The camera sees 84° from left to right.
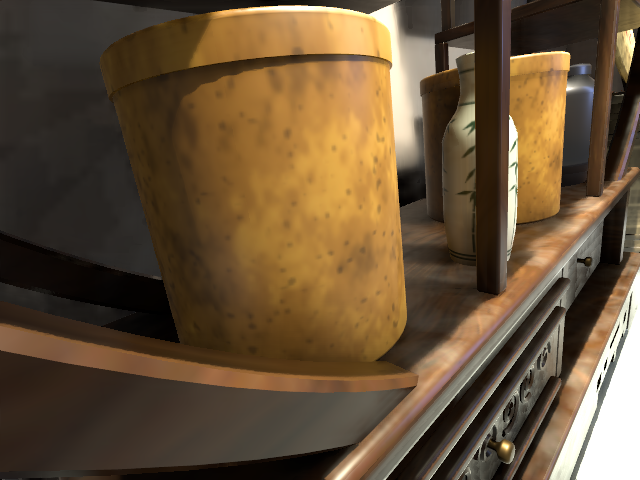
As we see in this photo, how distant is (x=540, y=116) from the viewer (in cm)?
44.6

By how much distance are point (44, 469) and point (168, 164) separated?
143mm

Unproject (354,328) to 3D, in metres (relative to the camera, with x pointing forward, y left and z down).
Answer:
(0.222, -0.022, 0.055)

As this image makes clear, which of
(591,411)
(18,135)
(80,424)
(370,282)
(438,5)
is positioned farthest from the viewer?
(438,5)

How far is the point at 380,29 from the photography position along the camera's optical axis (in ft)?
0.673

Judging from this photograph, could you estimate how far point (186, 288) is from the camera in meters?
0.218

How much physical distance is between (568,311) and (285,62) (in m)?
0.708

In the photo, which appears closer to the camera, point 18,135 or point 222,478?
point 222,478

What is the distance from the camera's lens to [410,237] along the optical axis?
0.496 meters

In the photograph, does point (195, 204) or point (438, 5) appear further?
point (438, 5)

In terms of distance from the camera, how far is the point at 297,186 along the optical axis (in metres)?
0.189

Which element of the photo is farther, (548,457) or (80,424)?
(548,457)

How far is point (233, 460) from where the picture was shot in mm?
127

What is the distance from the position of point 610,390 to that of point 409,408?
67.3 cm

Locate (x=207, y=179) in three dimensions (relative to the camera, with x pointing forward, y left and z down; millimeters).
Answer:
(186, 59, -32)

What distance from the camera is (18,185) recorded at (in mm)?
380

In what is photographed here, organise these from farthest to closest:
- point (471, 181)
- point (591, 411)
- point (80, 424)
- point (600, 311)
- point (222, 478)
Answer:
point (600, 311)
point (591, 411)
point (471, 181)
point (222, 478)
point (80, 424)

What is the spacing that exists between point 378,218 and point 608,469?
22.86 inches

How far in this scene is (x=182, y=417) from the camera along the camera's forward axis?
0.367 ft

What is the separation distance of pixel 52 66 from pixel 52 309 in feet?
0.893

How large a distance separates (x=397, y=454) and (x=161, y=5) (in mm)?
417

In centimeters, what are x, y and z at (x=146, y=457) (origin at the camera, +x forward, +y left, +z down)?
(10.5, 5.2, 6.5)

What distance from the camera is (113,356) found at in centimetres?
9.9
